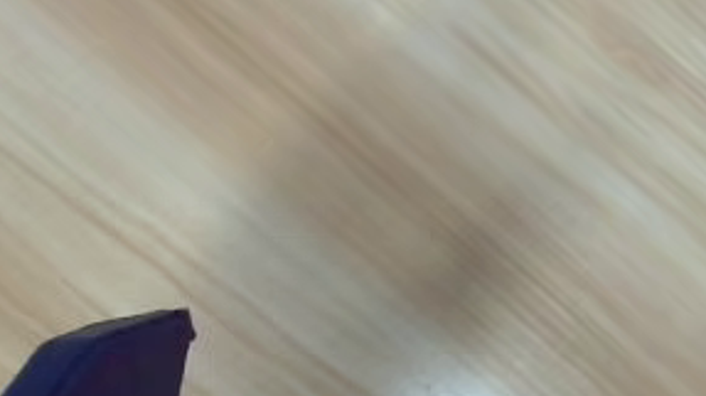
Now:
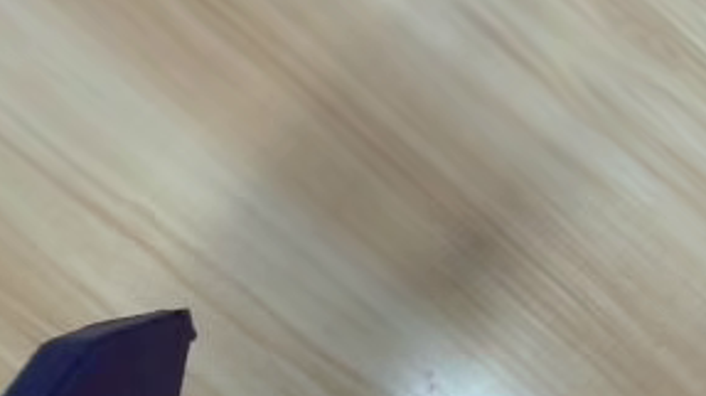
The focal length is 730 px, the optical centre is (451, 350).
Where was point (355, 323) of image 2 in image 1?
[356, 337]
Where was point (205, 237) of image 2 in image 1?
[210, 253]
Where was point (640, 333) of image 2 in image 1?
[634, 346]
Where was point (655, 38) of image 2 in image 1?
[646, 62]
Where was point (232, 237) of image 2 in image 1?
[237, 254]
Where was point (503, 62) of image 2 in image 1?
[499, 86]
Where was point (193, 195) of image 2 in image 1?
[200, 214]
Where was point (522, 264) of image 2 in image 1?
[519, 280]
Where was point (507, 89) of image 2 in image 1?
[504, 112]
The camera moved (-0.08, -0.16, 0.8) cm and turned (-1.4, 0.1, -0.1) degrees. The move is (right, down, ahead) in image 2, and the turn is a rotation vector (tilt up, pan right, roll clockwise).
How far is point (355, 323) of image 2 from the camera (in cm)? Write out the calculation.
Match in image 1: (356, 337)
Lens distortion: small
Corrected for the turn = (356, 337) rotated by (1.4, -0.1, 0.1) degrees = (355, 319)
Disparity in y = 319 - 323 = -4 px, too small to triangulate
Depth by eye: about 28.4 cm
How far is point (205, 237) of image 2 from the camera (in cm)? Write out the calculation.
Match in image 1: (210, 253)
Lens distortion: small
Corrected for the turn = (210, 253) rotated by (1.4, -0.1, 0.1) degrees = (208, 234)
Disparity in x = 208 - 205 = 3 px, too small to triangulate
Depth by eye: about 27.7 cm
